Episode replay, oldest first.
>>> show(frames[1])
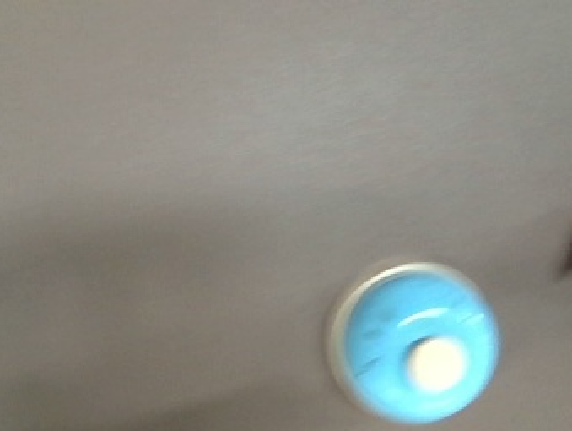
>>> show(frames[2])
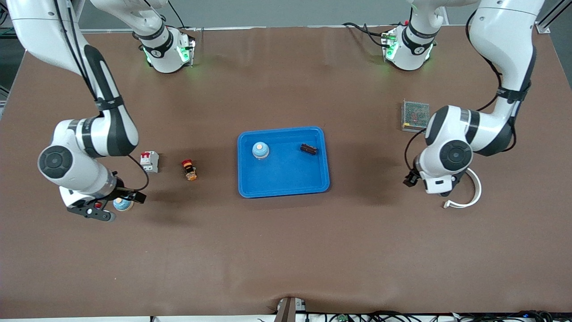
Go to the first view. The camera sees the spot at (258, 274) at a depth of 0.267 metres.
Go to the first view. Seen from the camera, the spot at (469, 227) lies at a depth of 0.276 metres.
